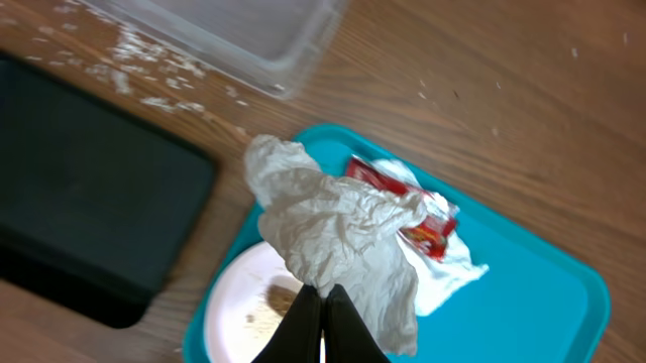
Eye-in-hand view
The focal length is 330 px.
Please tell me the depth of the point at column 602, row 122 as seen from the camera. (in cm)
39.0cm

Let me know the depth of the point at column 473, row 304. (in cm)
37.1cm

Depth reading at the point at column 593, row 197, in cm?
38.9cm

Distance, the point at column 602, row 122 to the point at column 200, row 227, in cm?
48.1cm

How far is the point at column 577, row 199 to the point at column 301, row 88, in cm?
35.0cm

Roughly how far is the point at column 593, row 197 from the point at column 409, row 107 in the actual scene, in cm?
24.9cm

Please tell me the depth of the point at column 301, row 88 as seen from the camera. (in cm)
35.6cm

